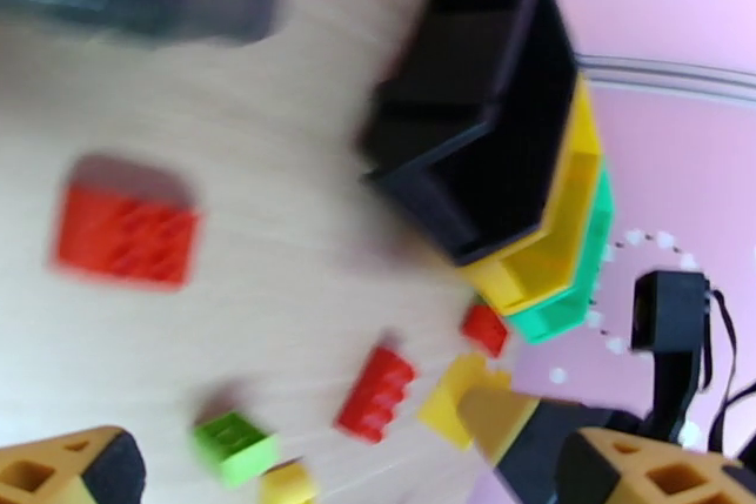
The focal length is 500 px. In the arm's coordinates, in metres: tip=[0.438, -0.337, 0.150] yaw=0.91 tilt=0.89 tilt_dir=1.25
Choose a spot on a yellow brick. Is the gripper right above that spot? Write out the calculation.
Yellow brick: pixel (288, 488)
Spot straight below the gripper: (89, 293)
Error right in the picture ~ 0.089 m
Error up in the picture ~ -0.146 m
Picture right, in the arm's axes = (cos(yaw), sin(yaw)) = (cos(0.91), sin(0.91)) = (0.614, 0.790)
Picture up, in the arm's axes = (-sin(yaw), cos(yaw)) = (-0.790, 0.614)
Move = error right * picture right + error up * picture up = 0.089 * (0.614, 0.790) + (-0.146) * (-0.790, 0.614) = (0.170, -0.019) m
Goal = tip + move = (0.438, -0.337) + (0.170, -0.019) = (0.608, -0.356) m
Length of the move = sqrt(0.170**2 + (-0.019)**2) = 0.171 m
Lined up (within 0.02 m)? 0.171 >= 0.02, so no
